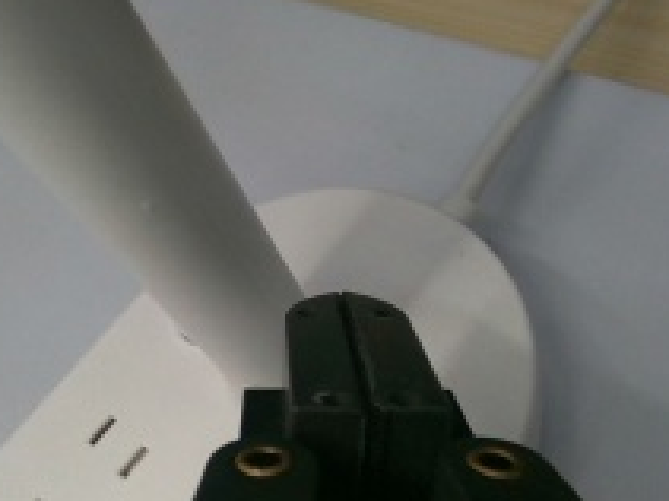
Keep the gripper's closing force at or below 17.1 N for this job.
Has the spot at pixel (188, 188) got more than 200 mm of space between it and the camera? Format: JSON
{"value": false}

How much extra depth does the spot at pixel (11, 283) have over the spot at pixel (11, 55) in mm? Format: JSON
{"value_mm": 161}

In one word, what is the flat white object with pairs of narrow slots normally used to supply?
Electricity

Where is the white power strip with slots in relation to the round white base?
The power strip is next to the round white base.

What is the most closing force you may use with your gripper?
17.1 N

How far is the spot at pixel (397, 274) beyond the post at pixel (58, 109) as seen from the camera in mm? Format: JSON
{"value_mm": 78}

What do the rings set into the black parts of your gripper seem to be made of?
Brass-coloured metal

Depth of the spot at pixel (175, 385) from the viewer in mm? Format: JSON
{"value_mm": 153}

